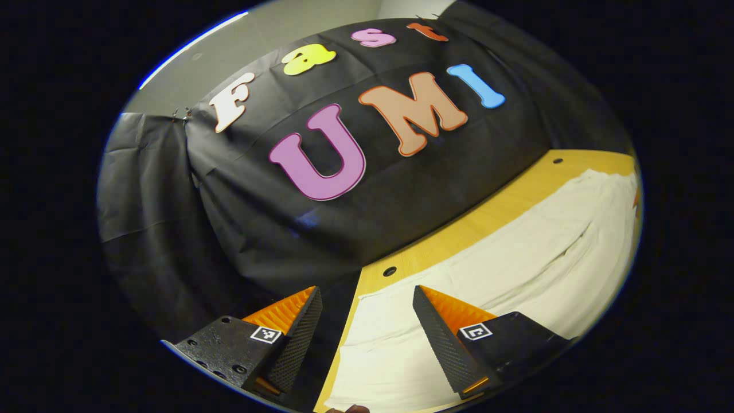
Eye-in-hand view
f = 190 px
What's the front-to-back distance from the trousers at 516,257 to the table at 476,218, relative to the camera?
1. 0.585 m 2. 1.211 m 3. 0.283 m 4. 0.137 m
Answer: 3
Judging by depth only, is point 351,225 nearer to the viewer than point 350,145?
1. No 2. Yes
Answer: 1
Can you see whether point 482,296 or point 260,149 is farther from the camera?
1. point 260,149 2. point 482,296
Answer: 1
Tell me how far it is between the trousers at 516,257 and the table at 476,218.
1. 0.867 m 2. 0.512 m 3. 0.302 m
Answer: 3
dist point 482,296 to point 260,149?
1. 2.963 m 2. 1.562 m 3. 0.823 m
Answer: 3
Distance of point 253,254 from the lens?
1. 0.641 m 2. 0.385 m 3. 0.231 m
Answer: 1
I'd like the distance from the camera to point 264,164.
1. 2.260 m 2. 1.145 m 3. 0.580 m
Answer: 3
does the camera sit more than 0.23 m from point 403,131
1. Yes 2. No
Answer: 1
